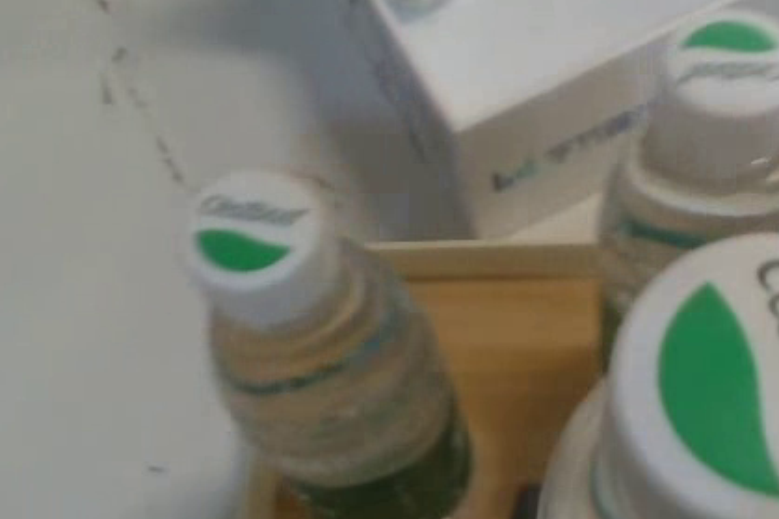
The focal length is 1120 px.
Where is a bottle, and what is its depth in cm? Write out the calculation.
Location: (335, 387)
Opposite edges: (240, 430), (412, 303)
Span in the image = √((412 - 240)² + (430 - 303)²) = 214 px
Real span ≈ 5.6 cm
Depth = focal length · real span / span in the image = 1120 · 5.6 / 214 = 29.3 cm
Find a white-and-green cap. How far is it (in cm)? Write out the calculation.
Location: (264, 250)
Opposite edges: (264, 172), (264, 328)
Span in the image = 328 - 172 = 156 px
Real span ≈ 3.5 cm
Depth = focal length · real span / span in the image = 1120 · 3.5 / 156 = 25.1 cm
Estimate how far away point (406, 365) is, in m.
0.294
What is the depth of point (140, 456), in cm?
43.3
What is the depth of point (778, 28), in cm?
25.8
